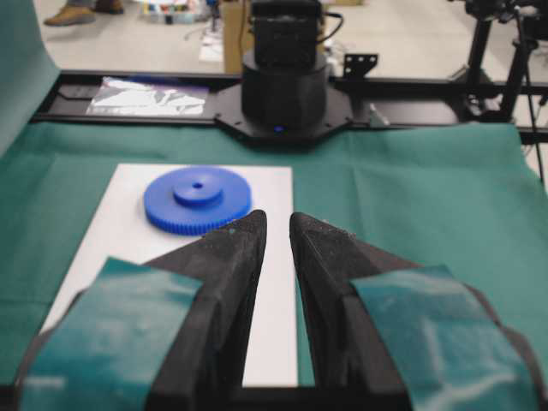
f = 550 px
deeper object, the small gear located at column 197, row 200 vs point column 396, row 141 - point column 396, row 141
depth order point column 501, row 249 vs point column 309, row 177 - farther - point column 309, row 177
the board located at column 111, row 231 distance from viewpoint - 518 millimetres
